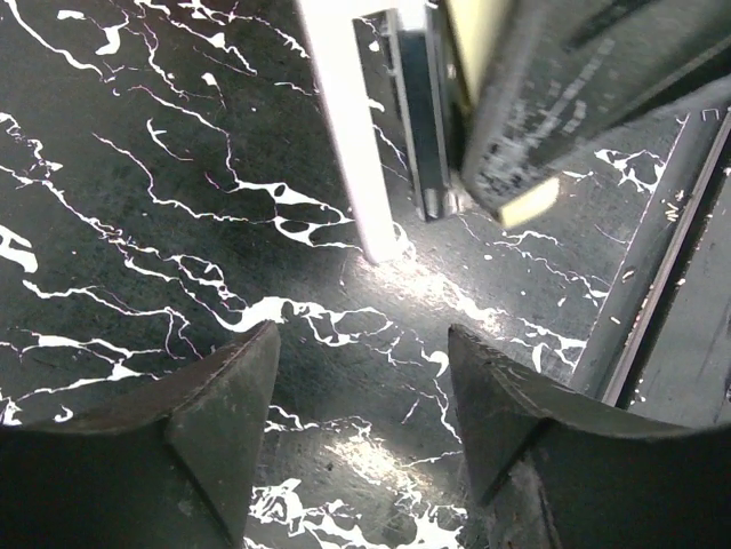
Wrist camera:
How far does the camera sit from point [687, 391]? [inches] Reply in plain English. Roughly 11.0 inches from the viewpoint.
Order point [353, 518] and point [417, 34] by distance to the camera: which is closest? Reply in plain English. That's point [417, 34].
camera to point [408, 205] longer than camera to point [403, 66]? yes
point [187, 279] further than 4.6 inches from cam yes
Would you say point [304, 52] lies more than 20 inches from where the camera is? no
How far are point [304, 52] and point [353, 518] from each other? [inches] Reply in plain English. Approximately 9.7 inches.
